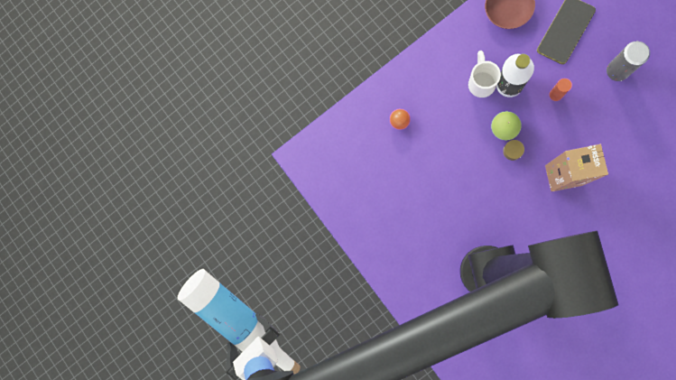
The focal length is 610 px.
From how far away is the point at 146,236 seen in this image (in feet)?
8.012

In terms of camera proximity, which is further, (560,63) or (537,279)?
(560,63)

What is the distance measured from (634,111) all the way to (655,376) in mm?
612

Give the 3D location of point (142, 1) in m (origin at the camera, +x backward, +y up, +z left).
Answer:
(-2.559, 0.801, 0.833)

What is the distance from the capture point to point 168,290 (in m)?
2.406

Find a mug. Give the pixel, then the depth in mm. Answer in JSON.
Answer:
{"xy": [484, 78], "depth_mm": 1510}

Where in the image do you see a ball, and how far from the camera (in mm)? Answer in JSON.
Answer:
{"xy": [400, 119], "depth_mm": 1478}

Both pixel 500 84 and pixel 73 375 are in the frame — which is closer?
pixel 500 84

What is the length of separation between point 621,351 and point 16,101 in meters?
2.470

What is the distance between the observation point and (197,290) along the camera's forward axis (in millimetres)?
1162

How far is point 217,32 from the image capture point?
250.1 cm

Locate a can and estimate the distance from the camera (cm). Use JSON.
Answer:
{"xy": [628, 60], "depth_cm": 134.8}

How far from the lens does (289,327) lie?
233.1cm

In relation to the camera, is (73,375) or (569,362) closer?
(569,362)

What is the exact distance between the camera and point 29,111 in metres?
2.569

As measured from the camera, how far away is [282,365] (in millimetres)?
1271

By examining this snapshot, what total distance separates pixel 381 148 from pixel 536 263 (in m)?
0.720

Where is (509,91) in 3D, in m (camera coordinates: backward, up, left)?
(-1.457, 0.233, -0.406)

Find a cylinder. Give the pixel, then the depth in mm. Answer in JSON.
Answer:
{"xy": [560, 89], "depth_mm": 1405}

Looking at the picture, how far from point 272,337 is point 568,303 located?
0.553 m

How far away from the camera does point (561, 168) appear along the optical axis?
4.359ft
